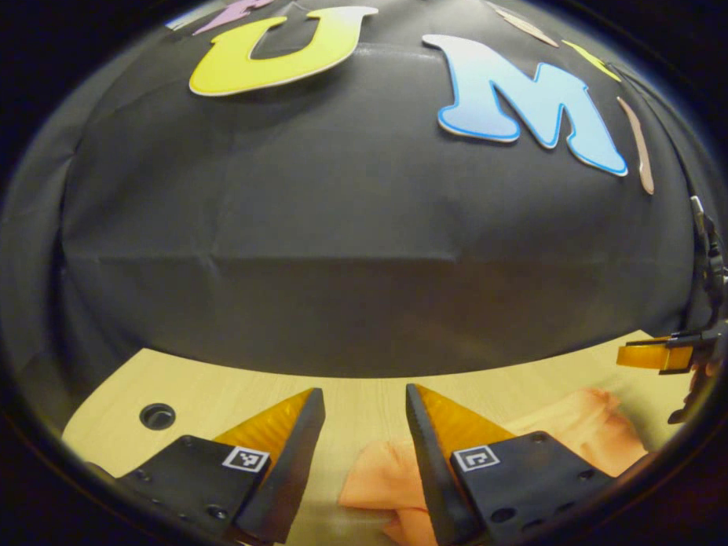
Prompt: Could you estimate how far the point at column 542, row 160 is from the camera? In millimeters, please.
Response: That's 271 mm.

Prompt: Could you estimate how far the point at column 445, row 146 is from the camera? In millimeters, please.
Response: That's 276 mm.

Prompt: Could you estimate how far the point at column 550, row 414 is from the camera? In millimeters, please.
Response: That's 215 mm.

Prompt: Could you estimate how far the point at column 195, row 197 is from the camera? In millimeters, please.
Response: That's 282 mm.

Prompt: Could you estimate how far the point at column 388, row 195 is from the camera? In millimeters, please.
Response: That's 287 mm.

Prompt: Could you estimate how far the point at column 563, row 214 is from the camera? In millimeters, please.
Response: That's 286 mm.

